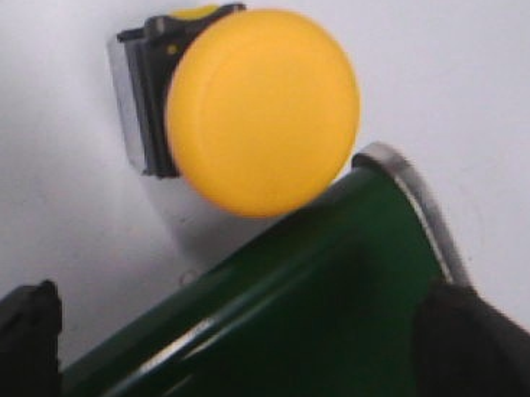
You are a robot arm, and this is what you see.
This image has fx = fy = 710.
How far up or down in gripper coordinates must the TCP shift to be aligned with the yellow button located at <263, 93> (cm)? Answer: up: 3.9 centimetres
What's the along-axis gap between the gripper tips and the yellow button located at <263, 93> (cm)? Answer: 3.2 centimetres
